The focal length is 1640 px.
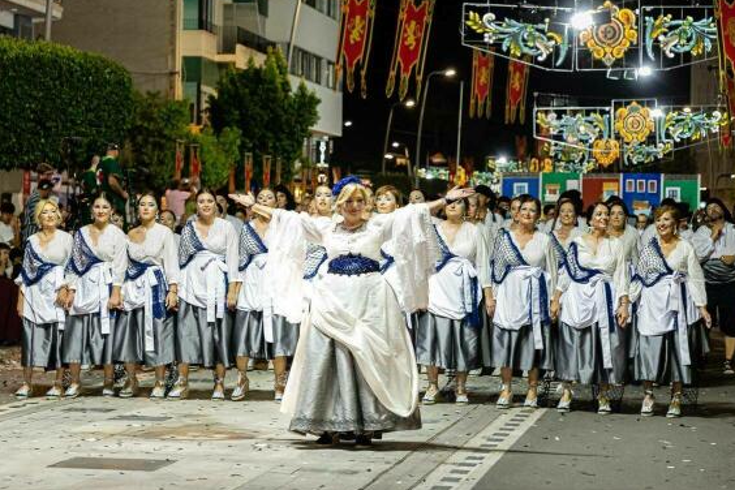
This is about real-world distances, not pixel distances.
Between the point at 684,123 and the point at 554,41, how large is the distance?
16.3 metres

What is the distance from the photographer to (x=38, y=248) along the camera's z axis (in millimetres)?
16174

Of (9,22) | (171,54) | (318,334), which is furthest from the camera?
(171,54)

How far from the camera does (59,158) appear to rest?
32911 millimetres

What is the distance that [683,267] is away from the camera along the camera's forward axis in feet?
50.2

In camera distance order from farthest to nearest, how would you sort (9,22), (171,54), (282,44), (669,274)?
(282,44), (171,54), (9,22), (669,274)

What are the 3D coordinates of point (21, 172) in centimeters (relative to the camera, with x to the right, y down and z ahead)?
(-992, -207, 4691)

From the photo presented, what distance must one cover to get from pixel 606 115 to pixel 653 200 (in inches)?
519

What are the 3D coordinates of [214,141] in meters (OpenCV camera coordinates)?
(-4.44, -3.01, 47.44)

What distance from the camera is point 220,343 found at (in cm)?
1633

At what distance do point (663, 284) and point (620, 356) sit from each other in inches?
31.3

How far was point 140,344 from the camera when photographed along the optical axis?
16392 millimetres

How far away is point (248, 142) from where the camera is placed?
177 ft

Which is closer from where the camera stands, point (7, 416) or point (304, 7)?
point (7, 416)

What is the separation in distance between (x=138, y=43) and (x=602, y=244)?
3865 cm

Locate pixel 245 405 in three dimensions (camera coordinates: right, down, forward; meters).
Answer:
(-1.14, 1.51, 15.34)

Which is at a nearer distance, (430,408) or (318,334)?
(318,334)

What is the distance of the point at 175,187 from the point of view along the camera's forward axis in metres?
27.5

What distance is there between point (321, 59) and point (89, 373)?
54.3m

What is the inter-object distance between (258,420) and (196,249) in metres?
2.83

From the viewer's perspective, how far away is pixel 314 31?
232 ft

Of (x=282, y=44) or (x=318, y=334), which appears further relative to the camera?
(x=282, y=44)

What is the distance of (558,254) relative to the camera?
16.1 m
